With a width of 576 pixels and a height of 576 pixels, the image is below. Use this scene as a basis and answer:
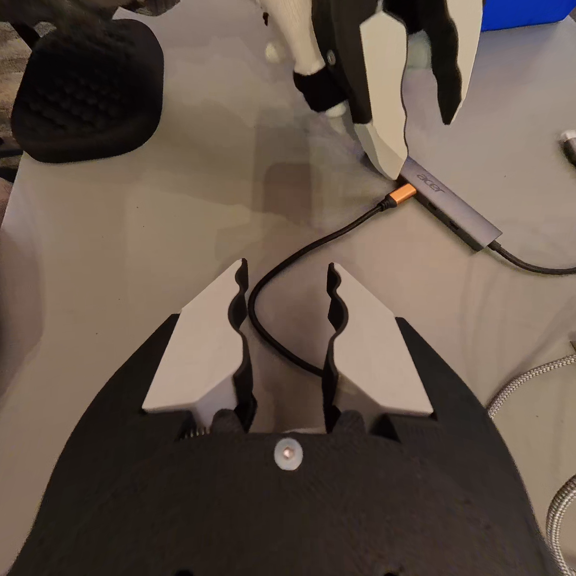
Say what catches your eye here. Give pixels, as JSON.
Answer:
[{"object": "black cable", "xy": [308, 247]}]

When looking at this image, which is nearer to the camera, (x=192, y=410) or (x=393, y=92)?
(x=192, y=410)

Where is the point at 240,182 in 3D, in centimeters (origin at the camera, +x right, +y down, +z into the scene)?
(-4.1, -8.9, 20.5)

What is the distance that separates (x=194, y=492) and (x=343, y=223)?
0.179 meters

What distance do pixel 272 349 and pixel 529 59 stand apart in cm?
38.2

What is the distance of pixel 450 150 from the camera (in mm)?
209

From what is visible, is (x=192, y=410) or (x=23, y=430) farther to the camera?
(x=23, y=430)

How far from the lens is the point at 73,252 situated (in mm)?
187

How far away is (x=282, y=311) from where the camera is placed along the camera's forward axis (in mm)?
166

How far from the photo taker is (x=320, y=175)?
205 mm

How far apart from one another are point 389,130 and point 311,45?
0.062 m

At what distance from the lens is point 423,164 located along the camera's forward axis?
0.204 m

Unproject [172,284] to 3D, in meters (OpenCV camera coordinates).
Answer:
(-0.084, -0.003, 0.176)

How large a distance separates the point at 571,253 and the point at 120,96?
15.31 inches

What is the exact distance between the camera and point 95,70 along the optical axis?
233mm

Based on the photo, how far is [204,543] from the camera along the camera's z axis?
39 mm

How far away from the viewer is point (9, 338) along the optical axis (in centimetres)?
16.5

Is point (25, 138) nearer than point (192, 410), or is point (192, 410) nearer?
point (192, 410)
